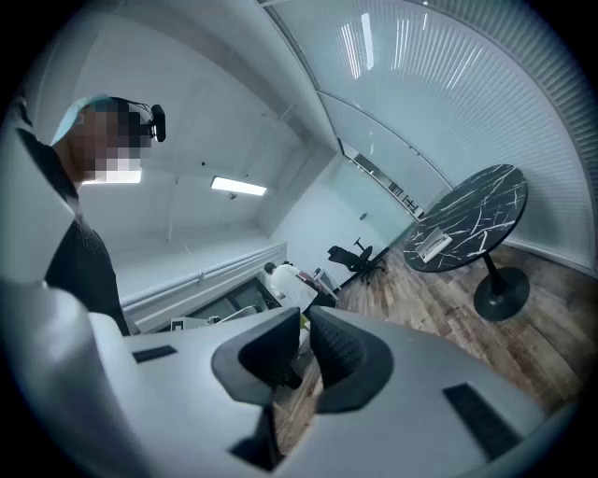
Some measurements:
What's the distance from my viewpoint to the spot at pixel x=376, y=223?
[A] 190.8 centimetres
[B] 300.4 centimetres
B

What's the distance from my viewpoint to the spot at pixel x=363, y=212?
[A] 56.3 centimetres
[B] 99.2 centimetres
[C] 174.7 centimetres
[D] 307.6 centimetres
D

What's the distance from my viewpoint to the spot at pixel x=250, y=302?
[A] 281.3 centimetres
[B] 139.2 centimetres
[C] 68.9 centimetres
A

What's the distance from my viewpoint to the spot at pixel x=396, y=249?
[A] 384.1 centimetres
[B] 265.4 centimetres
B

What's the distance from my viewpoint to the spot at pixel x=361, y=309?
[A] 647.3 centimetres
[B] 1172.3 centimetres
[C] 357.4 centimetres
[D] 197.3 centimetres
D

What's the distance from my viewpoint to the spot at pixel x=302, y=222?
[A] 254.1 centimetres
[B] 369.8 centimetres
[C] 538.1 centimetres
B

